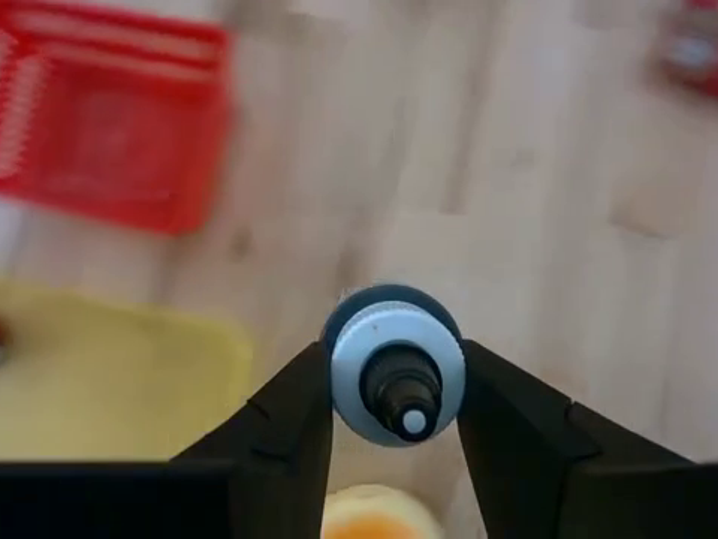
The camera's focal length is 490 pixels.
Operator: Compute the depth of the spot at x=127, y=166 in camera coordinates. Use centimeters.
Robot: 30.1 cm
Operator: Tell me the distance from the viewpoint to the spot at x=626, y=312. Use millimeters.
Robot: 281 mm
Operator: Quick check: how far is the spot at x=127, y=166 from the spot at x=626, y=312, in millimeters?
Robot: 314 mm
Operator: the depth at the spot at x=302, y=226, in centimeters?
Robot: 29.4 cm
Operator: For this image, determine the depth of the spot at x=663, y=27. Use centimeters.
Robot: 30.1 cm
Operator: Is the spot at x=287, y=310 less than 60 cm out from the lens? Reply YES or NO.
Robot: YES
